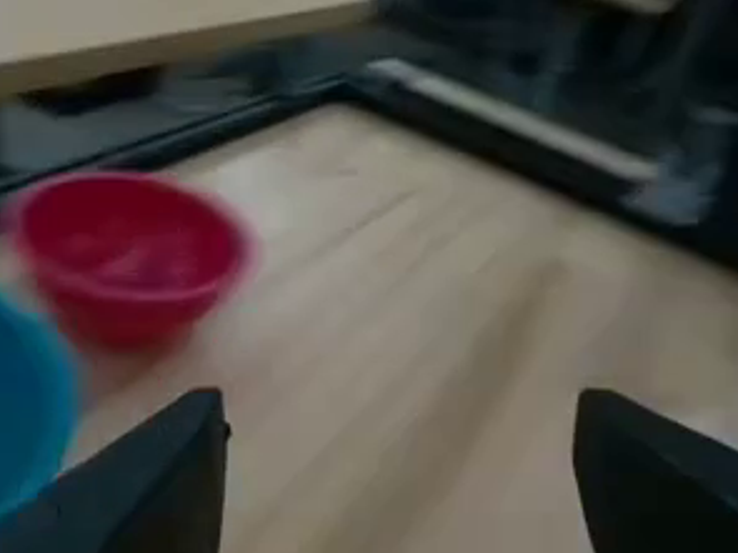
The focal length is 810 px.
How far away from the viewer does the pink bowl at (126, 251) sit (cm)? A rough figure will do.

43 cm

Depth of the point at (579, 319) from the viewer (cm)? A rough figure will do.

54 cm

In three-dimensional space, how far apart are the point at (351, 344) and the pink bowl at (126, 251) (cm)? A rough figure will do.

13 cm

I'm trying to tell which is farther from the camera, the point at (454, 58) or the point at (351, 344).

The point at (454, 58)

Give me the range from the camera to the point at (571, 198). [cm] A rough figure will do.

72 cm

Which is at less depth: the point at (689, 396) or the point at (248, 103)?

The point at (689, 396)

Find the distance between the point at (619, 289) and the camera. [cm] A rough figure will do.

59 cm

Determine the distance from the point at (571, 198) to the point at (454, 58). [cm] A rough figure will do.

298 cm

